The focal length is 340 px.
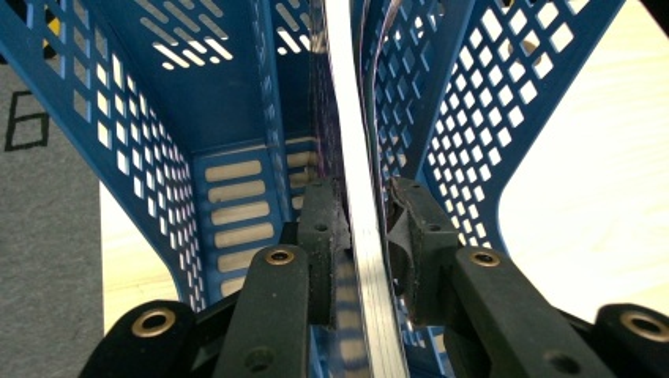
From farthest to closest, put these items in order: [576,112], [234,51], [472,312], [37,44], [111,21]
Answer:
[576,112], [234,51], [111,21], [37,44], [472,312]

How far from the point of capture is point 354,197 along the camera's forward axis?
3.50 inches

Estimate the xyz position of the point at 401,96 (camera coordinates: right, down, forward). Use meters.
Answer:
(0.043, -0.059, 0.219)

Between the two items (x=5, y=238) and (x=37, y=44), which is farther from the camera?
(x=5, y=238)

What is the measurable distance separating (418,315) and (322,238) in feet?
0.098

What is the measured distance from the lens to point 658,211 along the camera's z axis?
40.8 cm

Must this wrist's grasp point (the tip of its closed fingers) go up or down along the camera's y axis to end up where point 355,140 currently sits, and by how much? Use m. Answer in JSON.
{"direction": "up", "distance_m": 0.021}

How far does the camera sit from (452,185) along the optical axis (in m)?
0.339

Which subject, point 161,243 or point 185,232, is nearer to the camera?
point 161,243

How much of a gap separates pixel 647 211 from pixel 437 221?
0.475 meters

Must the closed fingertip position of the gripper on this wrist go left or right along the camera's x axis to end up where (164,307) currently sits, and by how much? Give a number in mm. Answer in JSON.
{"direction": "left", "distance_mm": 40}

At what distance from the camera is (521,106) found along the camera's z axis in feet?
0.759

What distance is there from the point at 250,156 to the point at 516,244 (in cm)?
30.7

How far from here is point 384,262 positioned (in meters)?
0.083

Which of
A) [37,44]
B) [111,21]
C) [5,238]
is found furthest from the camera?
[5,238]

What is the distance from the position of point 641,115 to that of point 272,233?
0.512 metres

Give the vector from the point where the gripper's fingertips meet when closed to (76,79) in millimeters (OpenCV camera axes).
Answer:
(-122, -55, 34)

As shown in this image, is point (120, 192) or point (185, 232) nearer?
point (120, 192)

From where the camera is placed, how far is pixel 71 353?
0.826 metres

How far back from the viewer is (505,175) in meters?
0.259

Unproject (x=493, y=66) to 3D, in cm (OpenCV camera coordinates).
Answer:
(11.7, -9.1, 25.2)

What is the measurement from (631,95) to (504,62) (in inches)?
14.87

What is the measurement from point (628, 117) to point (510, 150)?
345 millimetres

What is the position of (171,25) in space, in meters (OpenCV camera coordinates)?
(-0.104, -0.104, 0.216)

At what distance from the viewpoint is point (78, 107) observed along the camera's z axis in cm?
15.6

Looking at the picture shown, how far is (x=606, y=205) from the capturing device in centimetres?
40.3

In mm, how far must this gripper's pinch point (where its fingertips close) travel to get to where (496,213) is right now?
208
